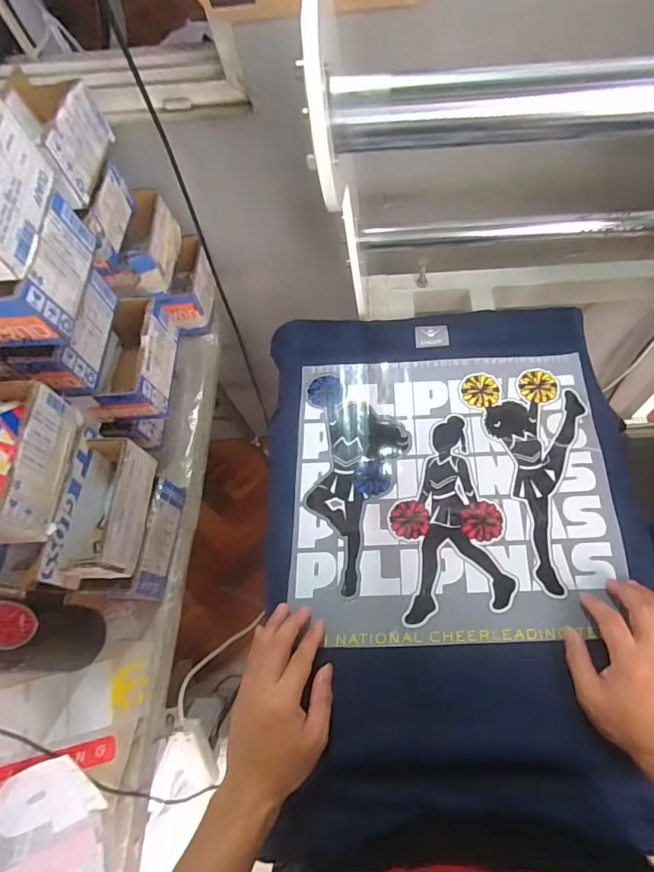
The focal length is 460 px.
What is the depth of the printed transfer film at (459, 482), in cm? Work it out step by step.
Endpoints: (292, 517), (618, 519)
True span ≈ 38.1 cm
Span in the image = √((618 - 292)² + (519 - 517)²) = 326 px
Depth = focal length × true span / span in the image = 460 × 38.1 / 326 = 53.8 cm
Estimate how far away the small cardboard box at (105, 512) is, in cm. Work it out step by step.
Endpoints: (120, 438), (75, 590)
True span ≈ 19.0 cm
Span in the image = √((120 - 75)² + (590 - 438)²) = 159 px
Depth = focal length × true span / span in the image = 460 × 19.0 / 159 = 55.0 cm
